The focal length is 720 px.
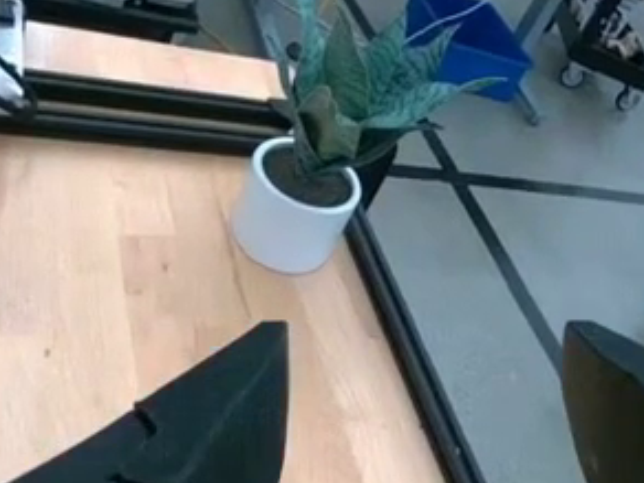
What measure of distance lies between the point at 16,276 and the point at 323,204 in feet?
0.772

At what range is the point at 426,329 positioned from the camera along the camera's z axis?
185.2 centimetres

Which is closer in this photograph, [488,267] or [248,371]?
[248,371]

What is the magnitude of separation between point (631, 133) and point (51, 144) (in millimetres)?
3113

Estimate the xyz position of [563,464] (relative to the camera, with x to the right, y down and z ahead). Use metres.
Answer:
(0.578, 0.533, 1.686)

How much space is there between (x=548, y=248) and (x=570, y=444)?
766mm

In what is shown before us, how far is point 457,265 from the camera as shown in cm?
208.6

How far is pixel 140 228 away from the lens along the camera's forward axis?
588 mm

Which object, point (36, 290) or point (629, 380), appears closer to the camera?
point (629, 380)

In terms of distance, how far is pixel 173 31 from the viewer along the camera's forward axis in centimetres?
236.3

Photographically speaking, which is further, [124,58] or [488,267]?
[488,267]

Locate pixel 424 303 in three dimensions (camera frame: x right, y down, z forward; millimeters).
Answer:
(278, 167, 1919)

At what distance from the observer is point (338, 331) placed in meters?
0.581

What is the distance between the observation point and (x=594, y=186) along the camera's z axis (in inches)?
107.25

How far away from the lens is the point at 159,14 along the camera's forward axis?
2324mm

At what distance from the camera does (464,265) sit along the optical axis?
2.099m

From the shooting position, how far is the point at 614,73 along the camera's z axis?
10.811 feet

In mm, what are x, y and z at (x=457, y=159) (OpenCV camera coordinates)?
(486, -291, 2526)

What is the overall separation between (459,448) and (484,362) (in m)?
1.369

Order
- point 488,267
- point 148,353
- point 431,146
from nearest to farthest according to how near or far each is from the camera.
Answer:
1. point 148,353
2. point 488,267
3. point 431,146

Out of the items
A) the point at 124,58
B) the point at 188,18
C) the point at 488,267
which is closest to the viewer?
the point at 124,58

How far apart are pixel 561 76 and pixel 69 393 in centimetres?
336.6

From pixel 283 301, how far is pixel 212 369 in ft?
1.639
